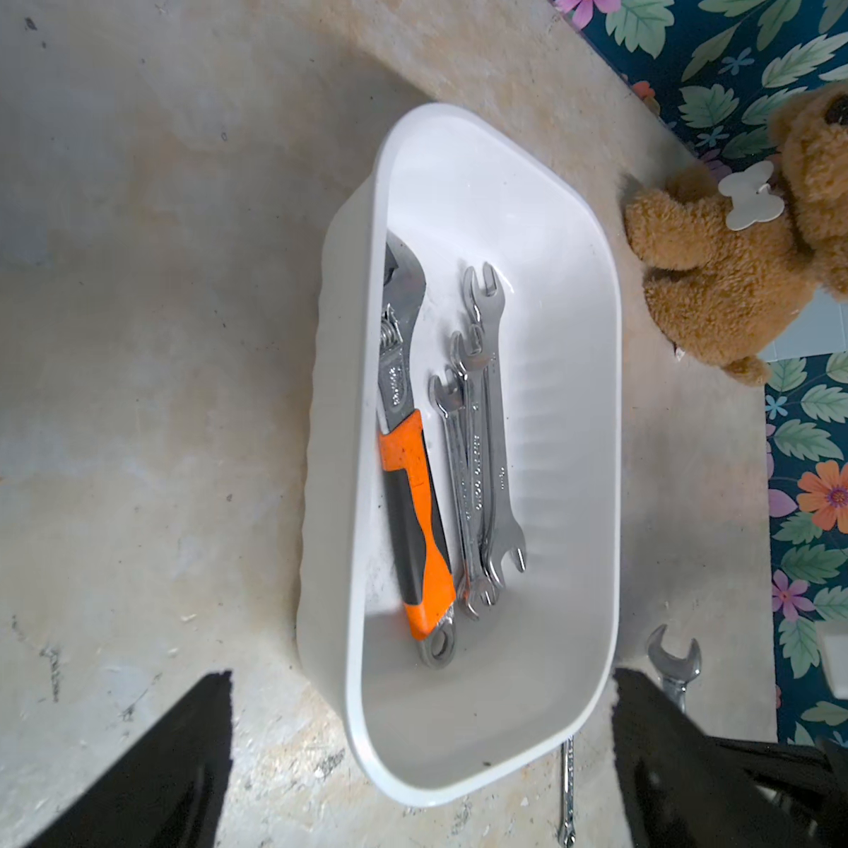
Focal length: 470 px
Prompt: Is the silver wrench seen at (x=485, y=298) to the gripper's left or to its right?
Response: Right.

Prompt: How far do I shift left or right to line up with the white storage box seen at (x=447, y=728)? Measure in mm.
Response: Looks like 4 mm to the right.

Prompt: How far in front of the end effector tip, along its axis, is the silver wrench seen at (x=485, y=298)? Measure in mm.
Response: Approximately 208 mm.

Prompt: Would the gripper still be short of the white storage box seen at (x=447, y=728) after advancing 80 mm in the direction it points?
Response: No

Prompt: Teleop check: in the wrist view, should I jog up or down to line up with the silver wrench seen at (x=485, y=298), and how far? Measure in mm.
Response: 26 mm up.

